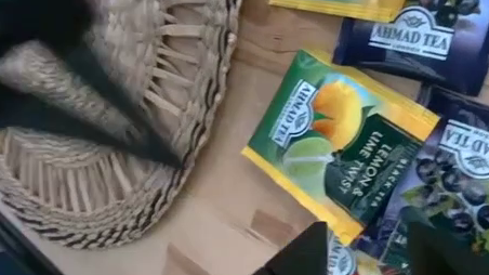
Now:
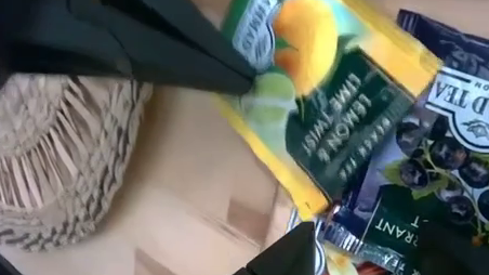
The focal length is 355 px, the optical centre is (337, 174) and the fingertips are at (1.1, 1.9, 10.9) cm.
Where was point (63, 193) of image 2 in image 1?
[114, 204]
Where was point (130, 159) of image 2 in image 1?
[181, 189]
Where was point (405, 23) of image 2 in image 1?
[423, 94]
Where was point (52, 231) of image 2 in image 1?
[98, 234]
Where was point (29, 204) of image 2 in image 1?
[78, 209]
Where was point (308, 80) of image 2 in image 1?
[341, 139]
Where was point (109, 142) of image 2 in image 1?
[166, 172]
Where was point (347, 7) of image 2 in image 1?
[367, 88]
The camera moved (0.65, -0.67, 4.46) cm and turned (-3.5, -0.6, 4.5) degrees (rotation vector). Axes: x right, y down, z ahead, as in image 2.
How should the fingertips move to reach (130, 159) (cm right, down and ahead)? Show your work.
In image 1: (181, 189)
Lens distortion: small
With the camera's turn undone = (181, 189) rotated by (3.5, 0.6, -4.5) degrees = (186, 179)
Shift in x = 186 - 130 = 56 px
Pixels from centre = 186 - 337 = -151 px
Depth = (focal length * move right - pixels from centre * move ahead) / shift = (355 * 0.65 - (-151) * 4.46) / 56 = (230.75 - (-673.46)) / 56 = 904.21 / 56 = 16.1 cm
Right of the camera = (x - centre x) * depth / focal length = (130 - 337) * 16.1 / 355 = -9.4 cm
Down from the camera = (y - centre y) * depth / focal length = (159 - 174) * 16.1 / 355 = -0.7 cm
From the fingertips = (right, down, depth) - fingertips = (-9.4, -0.7, 16.1) - (1.1, 1.9, 10.9) = (-10.5, -2.6, 5.2) cm
Is that point where the fingertips would close? no
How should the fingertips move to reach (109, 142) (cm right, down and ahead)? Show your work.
In image 1: (166, 172)
Lens distortion: small
With the camera's turn undone = (166, 172) rotated by (3.5, 0.6, -4.5) degrees = (170, 164)
Shift in x = 170 - 109 = 61 px
Pixels from centre = 170 - 337 = -167 px
Depth = (focal length * move right - pixels from centre * move ahead) / shift = (355 * 0.65 - (-167) * 4.46) / 61 = (230.75 - (-744.82)) / 61 = 975.57 / 61 = 16.0 cm
Right of the camera = (x - centre x) * depth / focal length = (109 - 337) * 16.0 / 355 = -10.3 cm
Down from the camera = (y - centre y) * depth / focal length = (142 - 174) * 16.0 / 355 = -1.4 cm
From the fingertips = (right, down, depth) - fingertips = (-10.3, -1.4, 16.0) - (1.1, 1.9, 10.9) = (-11.4, -3.3, 5.1) cm
Is that point where the fingertips would close? no
